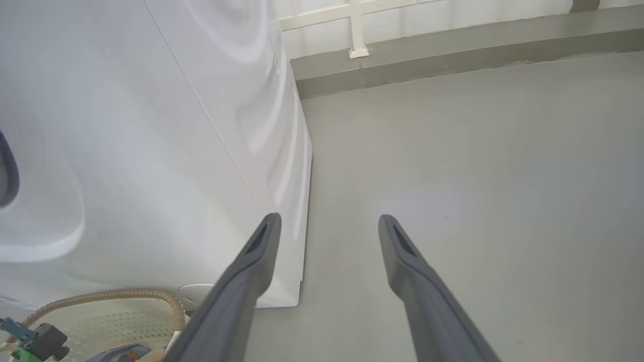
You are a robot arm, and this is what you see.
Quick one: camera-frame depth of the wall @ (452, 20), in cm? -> 90.1 cm.
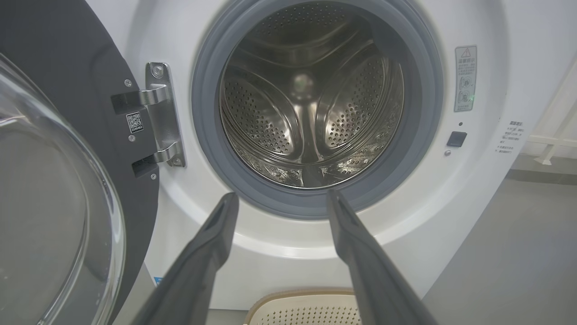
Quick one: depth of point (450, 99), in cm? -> 27.1 cm.
